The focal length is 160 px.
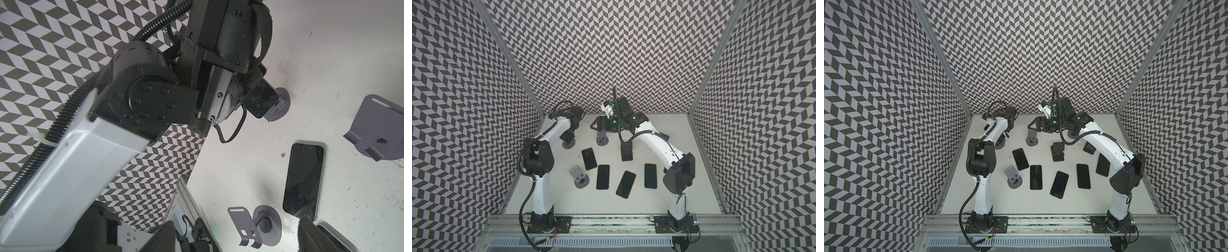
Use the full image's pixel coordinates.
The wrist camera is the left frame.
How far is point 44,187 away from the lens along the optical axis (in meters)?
0.186

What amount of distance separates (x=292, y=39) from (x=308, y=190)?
14.27 inches

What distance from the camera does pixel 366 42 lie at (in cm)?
27.5

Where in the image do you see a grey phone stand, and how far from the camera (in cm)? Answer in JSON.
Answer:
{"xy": [283, 103], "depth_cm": 36.1}

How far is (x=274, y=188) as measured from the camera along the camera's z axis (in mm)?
362

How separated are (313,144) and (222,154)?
0.951 feet

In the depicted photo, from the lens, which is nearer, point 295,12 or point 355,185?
point 355,185

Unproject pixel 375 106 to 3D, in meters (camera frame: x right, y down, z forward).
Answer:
(0.220, -0.025, 0.173)

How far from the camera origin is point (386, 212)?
0.197 m

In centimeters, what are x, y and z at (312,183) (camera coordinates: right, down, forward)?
(22.4, 11.1, 29.1)

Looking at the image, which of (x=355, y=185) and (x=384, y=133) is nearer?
(x=384, y=133)

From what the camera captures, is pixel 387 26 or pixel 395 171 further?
pixel 387 26

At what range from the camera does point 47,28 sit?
44.1 centimetres

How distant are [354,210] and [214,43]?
332 millimetres

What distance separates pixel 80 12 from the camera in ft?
1.476

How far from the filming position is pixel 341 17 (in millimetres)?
324

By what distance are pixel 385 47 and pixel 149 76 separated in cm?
39.4

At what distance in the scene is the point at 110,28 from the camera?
1.586 ft
